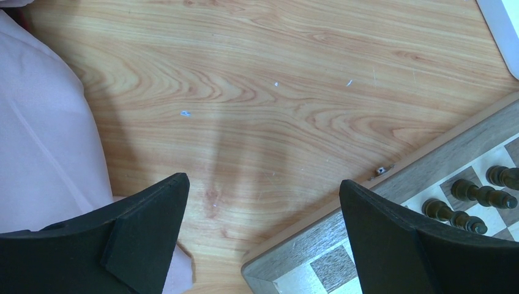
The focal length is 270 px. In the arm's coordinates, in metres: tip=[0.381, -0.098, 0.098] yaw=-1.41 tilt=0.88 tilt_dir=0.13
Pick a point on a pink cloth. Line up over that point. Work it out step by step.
Pink cloth: pixel (54, 183)
Where the gripper would land: (261, 171)
Error right in the picture: about -0.144 m
Error up in the picture: about -0.007 m
Picture right, in the arm's axes = (cos(yaw), sin(yaw)) = (cos(-1.41), sin(-1.41)) = (0.160, -0.987)
Picture up, in the arm's axes = (-sin(yaw), cos(yaw)) = (0.987, 0.160)
Move = error right * picture right + error up * picture up = -0.144 * (0.160, -0.987) + (-0.007) * (0.987, 0.160) = (-0.030, 0.141) m
New position = tip + move = (0.381, -0.098) + (-0.030, 0.141) = (0.351, 0.043) m
Length of the move = sqrt((-0.030)^2 + 0.141^2) = 0.144 m
Lined up before the move (within 0.02 m)? 0.144 >= 0.02, so no
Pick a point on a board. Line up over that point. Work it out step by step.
Board: pixel (302, 263)
Where the gripper would land: (261, 171)
Error right in the picture: about 0.034 m
Error up in the picture: about -0.072 m
Picture right, in the arm's axes = (cos(yaw), sin(yaw)) = (cos(-1.41), sin(-1.41)) = (0.160, -0.987)
Picture up, in the arm's axes = (-sin(yaw), cos(yaw)) = (0.987, 0.160)
Move = error right * picture right + error up * picture up = 0.034 * (0.160, -0.987) + (-0.072) * (0.987, 0.160) = (-0.066, -0.045) m
New position = tip + move = (0.381, -0.098) + (-0.066, -0.045) = (0.315, -0.143) m
Length of the move = sqrt((-0.066)^2 + (-0.045)^2) = 0.080 m
Lined up before the move (within 0.02 m)? 0.080 >= 0.02, so no
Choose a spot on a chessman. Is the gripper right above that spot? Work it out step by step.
Chessman: pixel (502, 176)
Where the gripper would land: (261, 171)
Error right in the picture: about 0.182 m
Error up in the picture: about 0.001 m
Picture right, in the arm's axes = (cos(yaw), sin(yaw)) = (cos(-1.41), sin(-1.41)) = (0.160, -0.987)
Picture up, in the arm's axes = (-sin(yaw), cos(yaw)) = (0.987, 0.160)
Move = error right * picture right + error up * picture up = 0.182 * (0.160, -0.987) + 0.001 * (0.987, 0.160) = (0.030, -0.179) m
New position = tip + move = (0.381, -0.098) + (0.030, -0.179) = (0.411, -0.277) m
Length of the move = sqrt(0.030^2 + (-0.179)^2) = 0.181 m
Lined up (within 0.02 m)? 0.181 >= 0.02, so no
